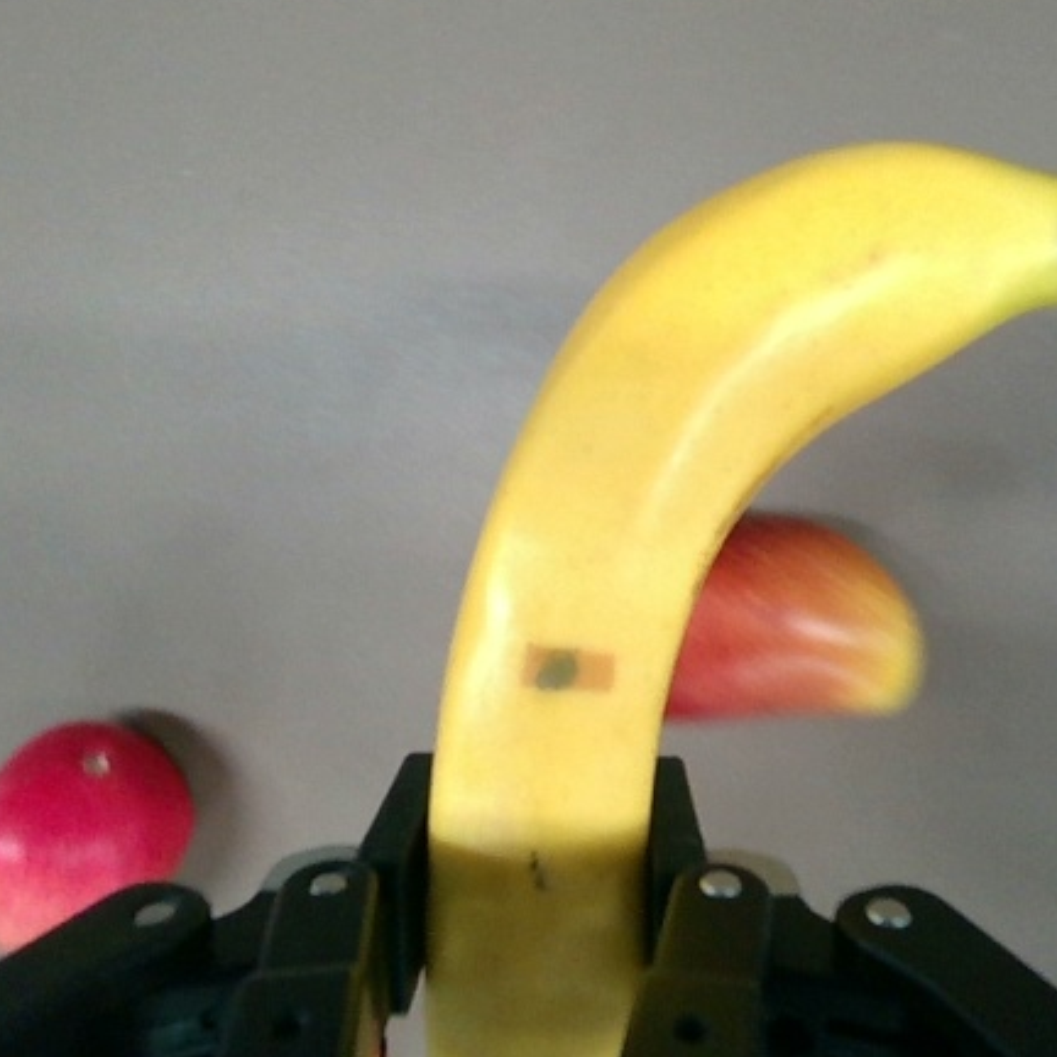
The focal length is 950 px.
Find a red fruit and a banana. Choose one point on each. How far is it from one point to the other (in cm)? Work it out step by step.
Red fruit: pixel (81, 815), depth ≈ 32.3 cm
Banana: pixel (835, 275), depth ≈ 12.7 cm
Gap across the image ≈ 25.3 cm
Depth gap = 32.3 − 12.7 = 19.6 cm
Distance = √(gap across the image² + depth gap²) = √(25.3² + 19.6²) = 32.0 cm
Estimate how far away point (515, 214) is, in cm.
33.2
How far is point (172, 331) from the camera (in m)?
0.360
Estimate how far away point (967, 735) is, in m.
0.319
